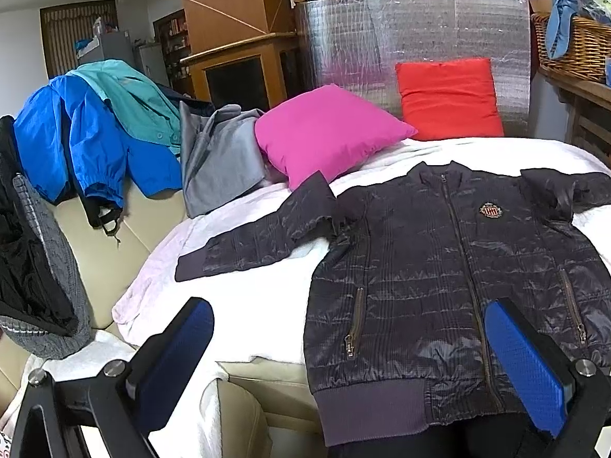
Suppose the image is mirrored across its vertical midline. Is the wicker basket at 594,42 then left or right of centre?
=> left
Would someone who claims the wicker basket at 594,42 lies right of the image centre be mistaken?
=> no
